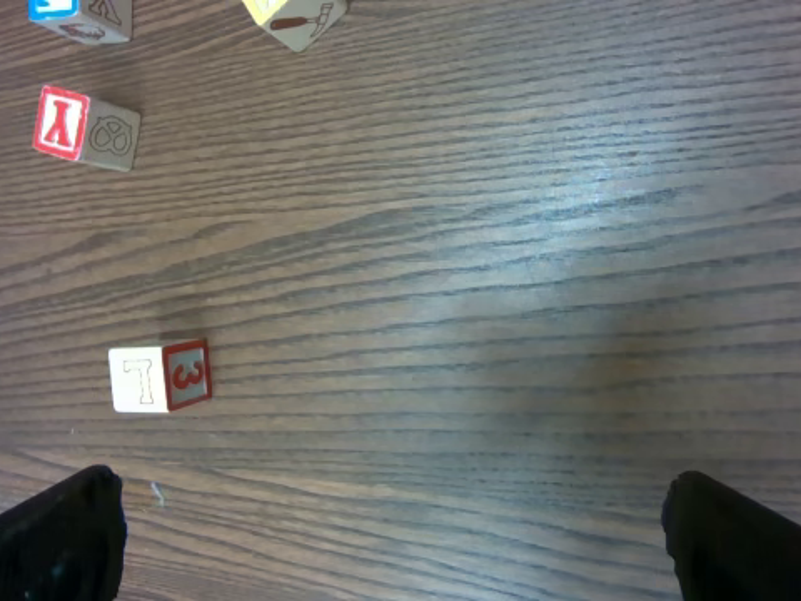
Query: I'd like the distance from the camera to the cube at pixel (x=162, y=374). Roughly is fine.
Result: 9in.
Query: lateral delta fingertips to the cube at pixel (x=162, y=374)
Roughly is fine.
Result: 4in to the left.
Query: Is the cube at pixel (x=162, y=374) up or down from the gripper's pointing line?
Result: Down.
